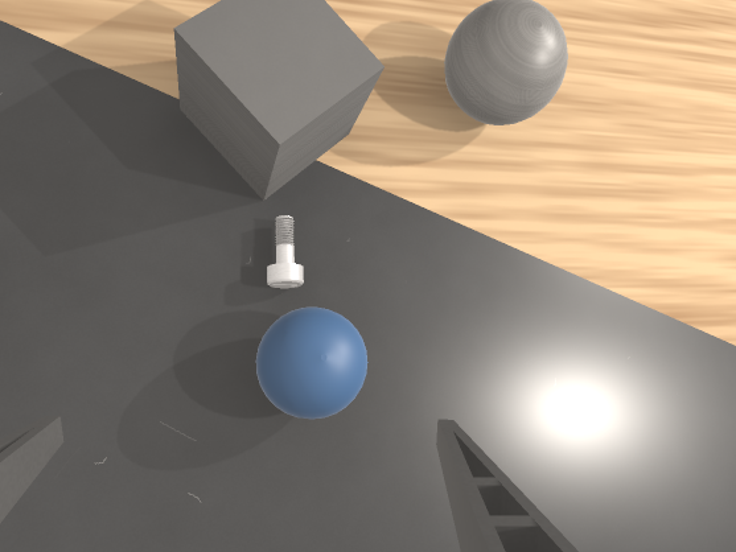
depth at the ball at pixel (311, 363)	0.187 m
sensor-to-block at pixel (272, 77) distance	0.194 m
the bolt at pixel (284, 258) distance from viewpoint	0.225 m
depth reading for the spot at pixel (596, 461)	0.258 m
the spot at pixel (626, 345) z-depth	0.278 m
